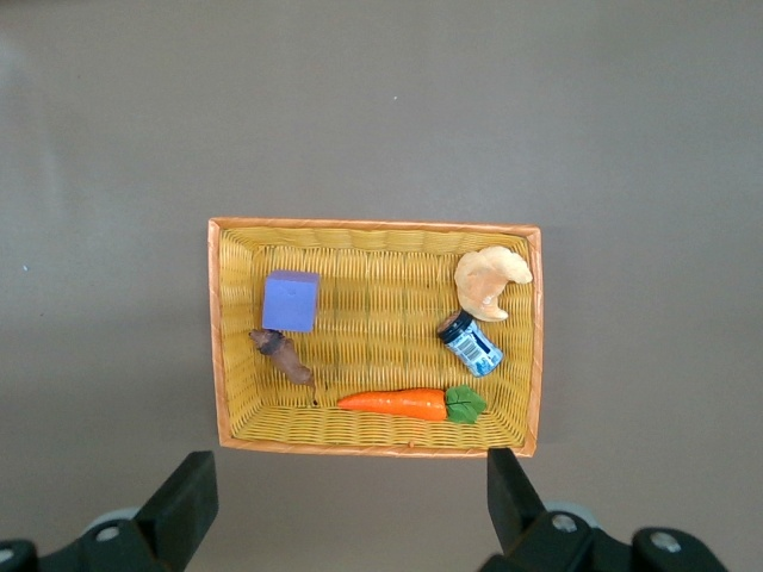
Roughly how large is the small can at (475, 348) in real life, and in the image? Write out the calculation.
Actual size ~ 8.4 cm
Edge pixels: (447, 318), (494, 368)
Apparent size = sqrt((494 - 447)**2 + (368 - 318)**2) = 69 px
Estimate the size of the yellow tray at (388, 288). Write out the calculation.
Actual size ~ 39.4 cm
Edge pixels: (212, 334), (541, 342)
Apparent size = sqrt((541 - 212)**2 + (342 - 334)**2) = 329 px
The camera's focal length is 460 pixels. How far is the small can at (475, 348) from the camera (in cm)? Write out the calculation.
Distance = focal length * actual size / apparent size = 460 * 8.4 / 69 = 56.0 cm
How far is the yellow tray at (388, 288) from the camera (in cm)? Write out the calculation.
Distance = focal length * actual size / apparent size = 460 * 39.4 / 329 = 55.1 cm
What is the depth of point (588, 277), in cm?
60.9
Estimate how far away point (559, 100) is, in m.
0.589
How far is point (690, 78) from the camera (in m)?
0.584
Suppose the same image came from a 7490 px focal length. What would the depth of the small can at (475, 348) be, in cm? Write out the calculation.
Distance = focal length * actual size / apparent size = 7490 * 8.4 / 69 = 911.8 cm
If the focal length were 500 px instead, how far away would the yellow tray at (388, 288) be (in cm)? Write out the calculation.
Distance = focal length * actual size / apparent size = 500 * 39.4 / 329 = 59.9 cm
